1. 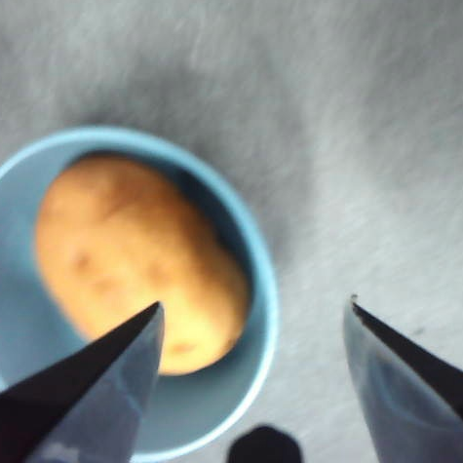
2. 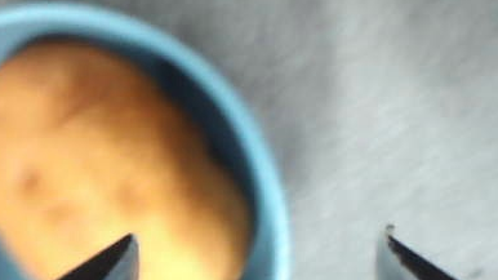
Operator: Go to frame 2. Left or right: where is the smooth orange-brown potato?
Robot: left
